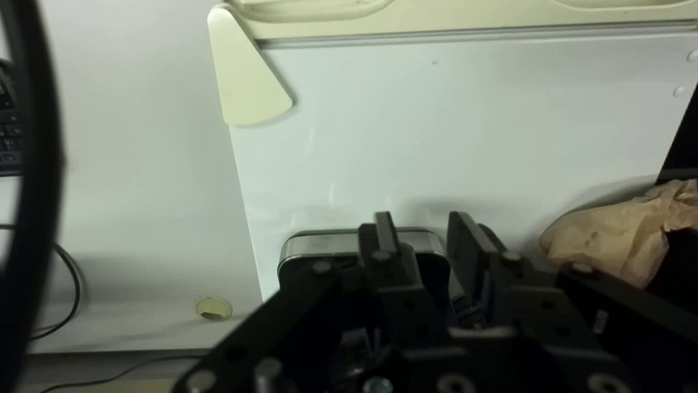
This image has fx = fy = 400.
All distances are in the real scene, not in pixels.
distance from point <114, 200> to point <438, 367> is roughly 711mm
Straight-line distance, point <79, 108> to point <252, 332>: 629mm.
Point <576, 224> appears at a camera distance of 459mm.
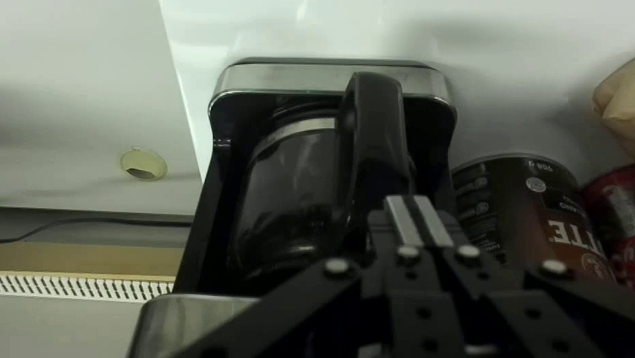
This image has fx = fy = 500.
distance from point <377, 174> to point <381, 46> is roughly 171mm
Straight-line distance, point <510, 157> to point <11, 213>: 785mm.
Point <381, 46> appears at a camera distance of 418mm.
